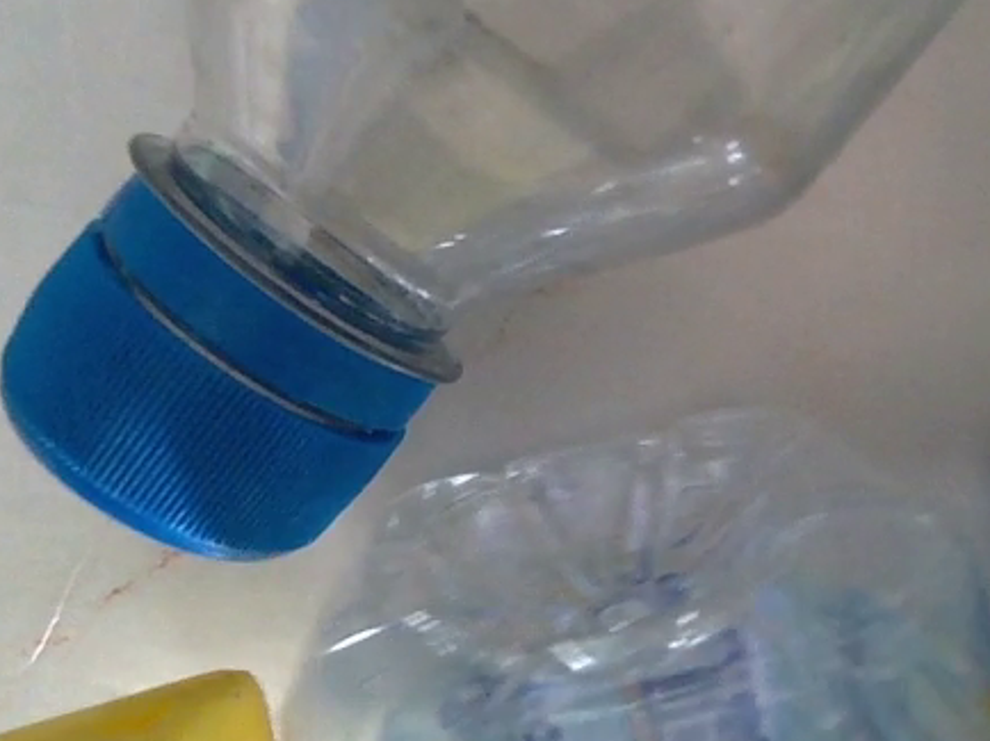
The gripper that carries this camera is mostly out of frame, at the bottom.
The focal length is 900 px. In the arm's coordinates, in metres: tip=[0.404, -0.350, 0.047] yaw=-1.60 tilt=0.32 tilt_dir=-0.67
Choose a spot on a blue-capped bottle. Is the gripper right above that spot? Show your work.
Blue-capped bottle: pixel (500, 64)
Spot straight below the gripper: (625, 715)
Offset right in the image ≈ -0.009 m
Offset up in the image ≈ 0.068 m
Image right, in the arm's axes = (cos(yaw), sin(yaw)) = (cos(-1.60), sin(-1.60)) = (-0.029, -1.000)
Image up, in the arm's axes = (-sin(yaw), cos(yaw)) = (1.000, -0.029)
Move = offset right × image right + offset up × image up = -0.009 × (-0.029, -1.000) + 0.068 × (1.000, -0.029) = (0.068, 0.007) m
New position = tip + move = (0.404, -0.350) + (0.068, 0.007) = (0.472, -0.343) m
Distance to move = √(0.068² + 0.007²) = 0.068 m
Lined up (within 0.02 m)? 0.068 ≥ 0.02, so no
